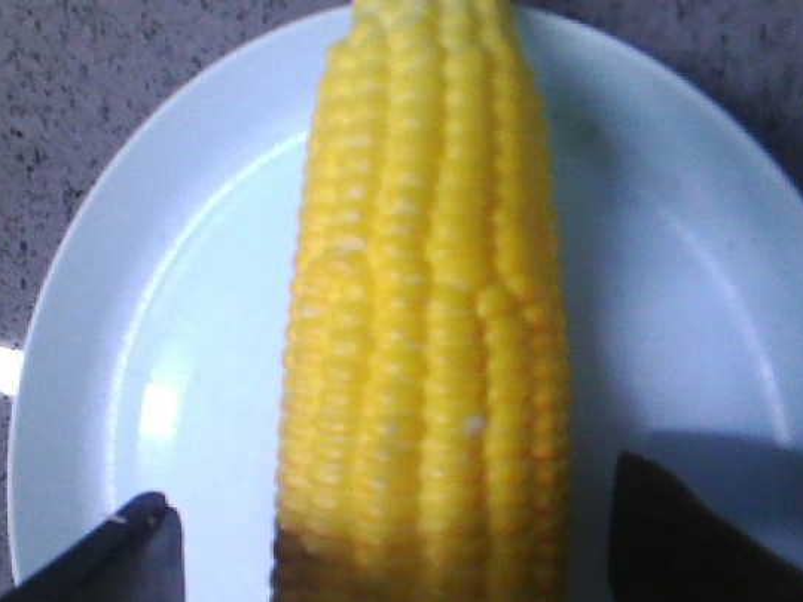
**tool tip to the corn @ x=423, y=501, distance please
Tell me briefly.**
The fingertips are 2.1 cm from the corn.

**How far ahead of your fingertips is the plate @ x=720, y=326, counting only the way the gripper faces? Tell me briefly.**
Around 1.5 cm forward.

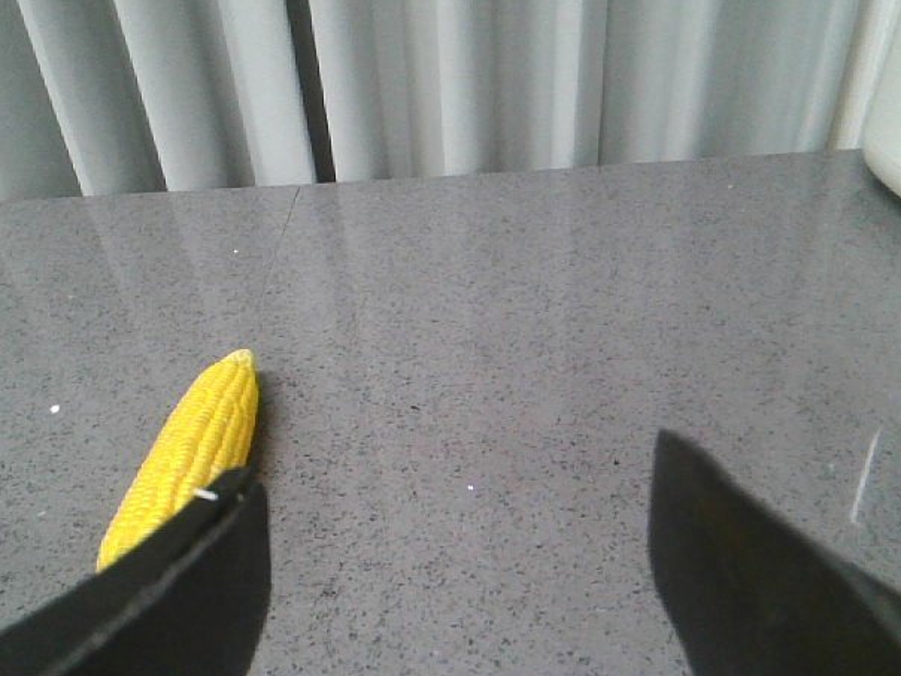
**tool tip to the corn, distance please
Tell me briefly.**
The fingertips are 29.1 cm from the corn.

